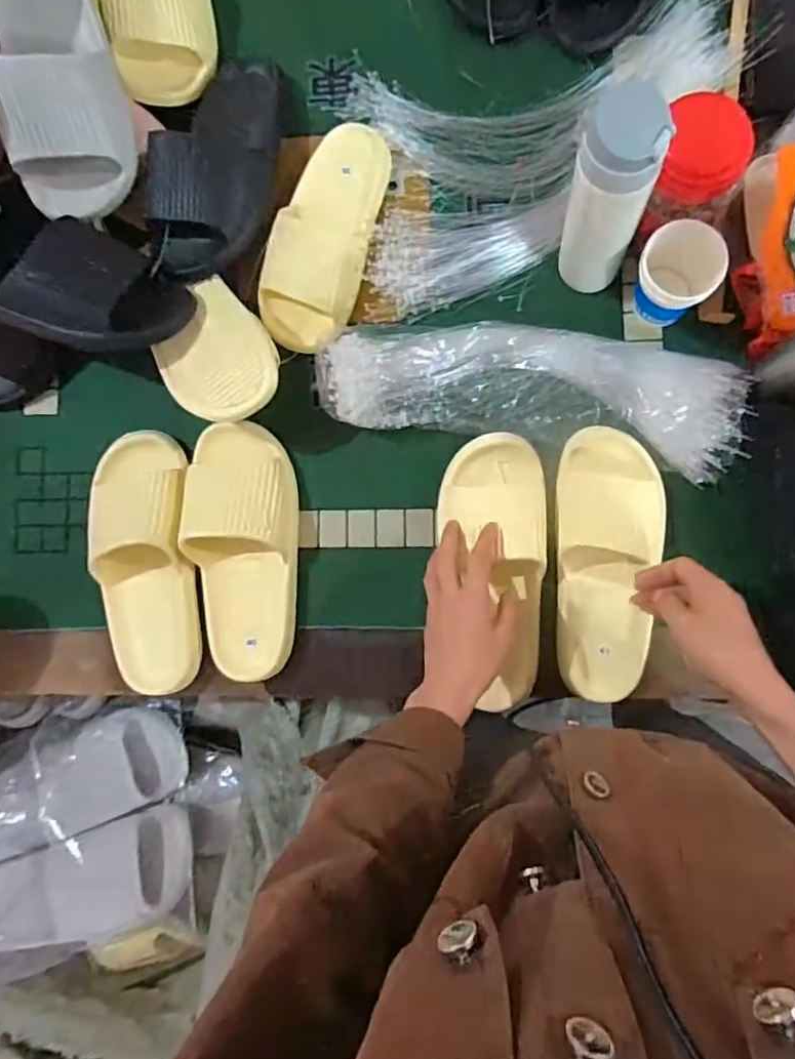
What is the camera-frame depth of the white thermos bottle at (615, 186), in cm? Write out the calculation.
Opposite edges: (644, 80), (570, 289)
Real size across the view ≈ 19.1 cm
Size in pixels = √((644 - 570)² + (289 - 80)²) = 222 px
Focal length ≈ 600 px
Depth = focal length · real size / size in pixels = 600 · 19.1 / 222 = 51.6 cm
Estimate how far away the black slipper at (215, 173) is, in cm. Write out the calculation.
Opposite edges: (226, 63), (195, 283)
Real size across the view ≈ 22.9 cm
Size in pixels = √((226 - 195)² + (283 - 63)²) = 222 px
Depth = focal length · real size / size in pixels = 600 · 22.9 / 222 = 61.9 cm
